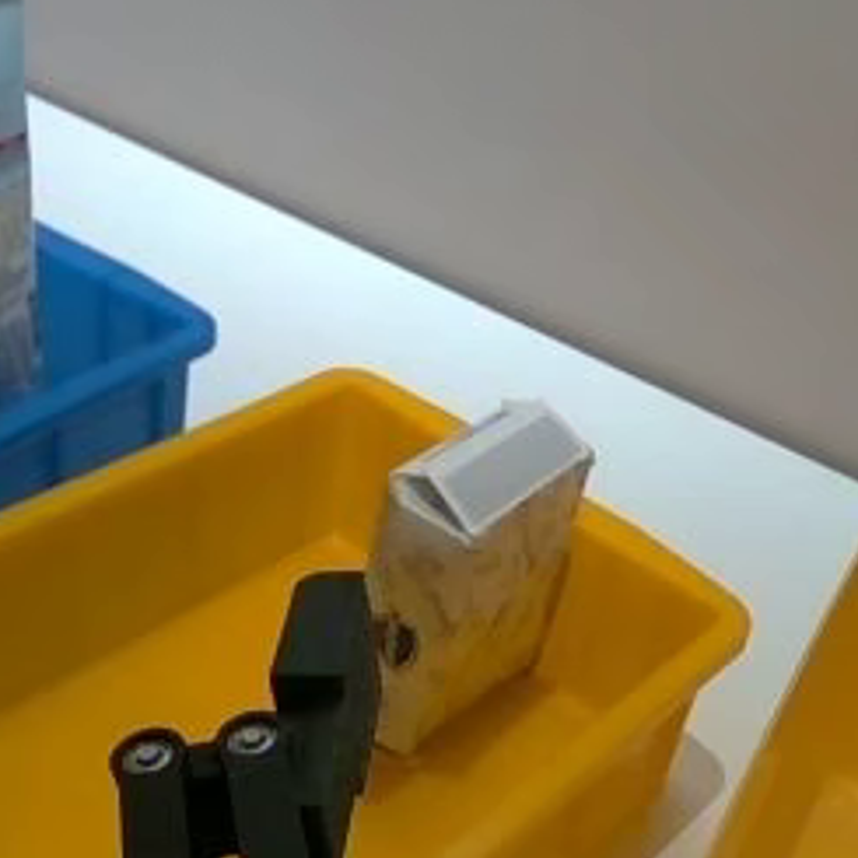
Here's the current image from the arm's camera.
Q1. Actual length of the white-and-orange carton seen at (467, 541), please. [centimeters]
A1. approximately 11.0 centimeters

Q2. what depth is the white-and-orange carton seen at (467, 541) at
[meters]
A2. approximately 0.375 meters

